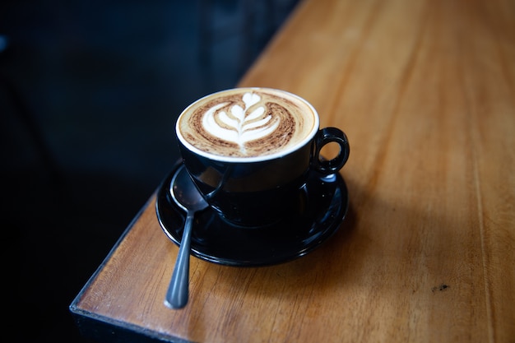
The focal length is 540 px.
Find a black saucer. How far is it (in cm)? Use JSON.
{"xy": [259, 238], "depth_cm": 38.9}
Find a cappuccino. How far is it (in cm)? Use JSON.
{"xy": [247, 124], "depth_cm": 39.7}
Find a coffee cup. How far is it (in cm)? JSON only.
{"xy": [254, 151], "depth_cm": 37.0}
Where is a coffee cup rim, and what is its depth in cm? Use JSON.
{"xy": [251, 158], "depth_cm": 35.6}
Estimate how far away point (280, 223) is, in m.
0.405
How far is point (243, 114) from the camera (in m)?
0.410
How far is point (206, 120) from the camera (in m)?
0.402
